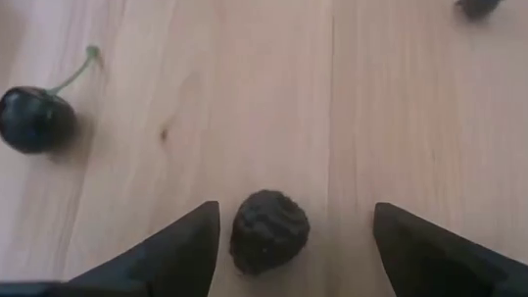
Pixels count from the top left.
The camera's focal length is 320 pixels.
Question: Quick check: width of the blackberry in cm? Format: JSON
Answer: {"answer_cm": 2.7}

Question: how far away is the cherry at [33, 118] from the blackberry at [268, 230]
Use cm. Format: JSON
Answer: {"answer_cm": 9.1}

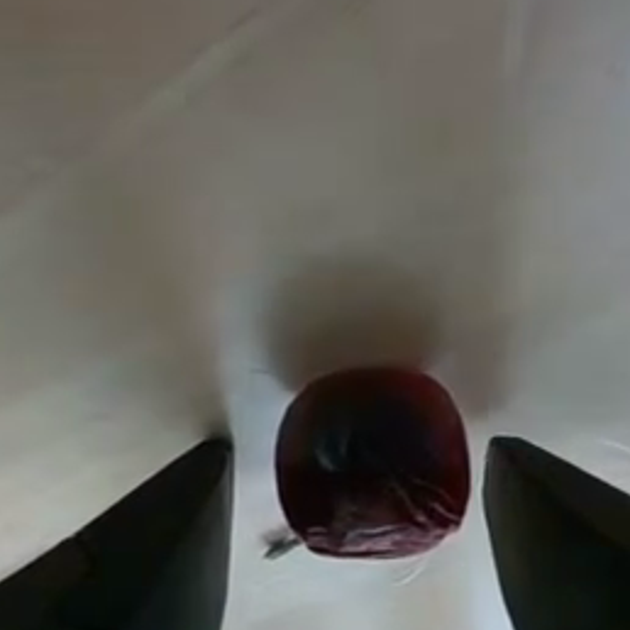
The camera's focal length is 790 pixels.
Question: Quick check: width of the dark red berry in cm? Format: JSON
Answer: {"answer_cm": 2.3}

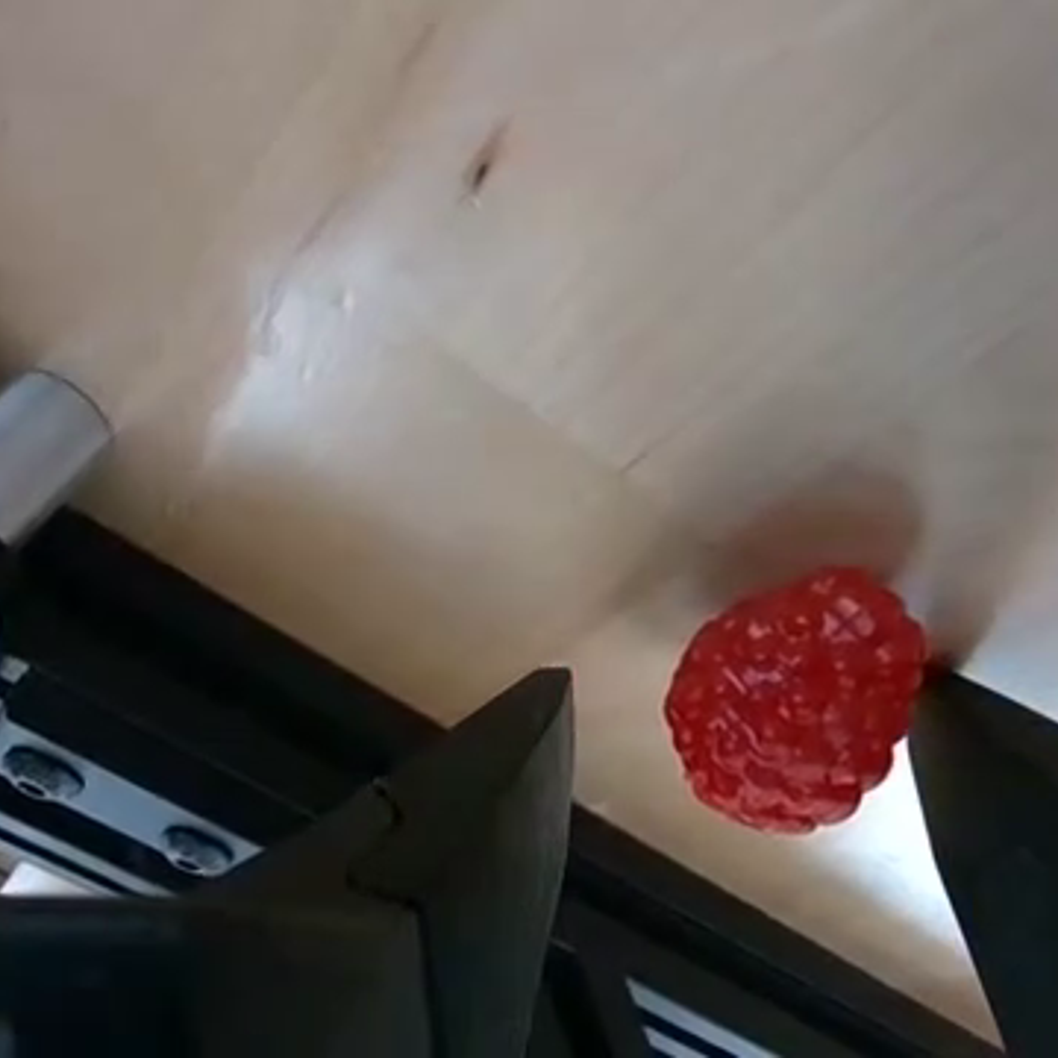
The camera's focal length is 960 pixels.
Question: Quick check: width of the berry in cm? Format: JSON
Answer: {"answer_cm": 2.3}

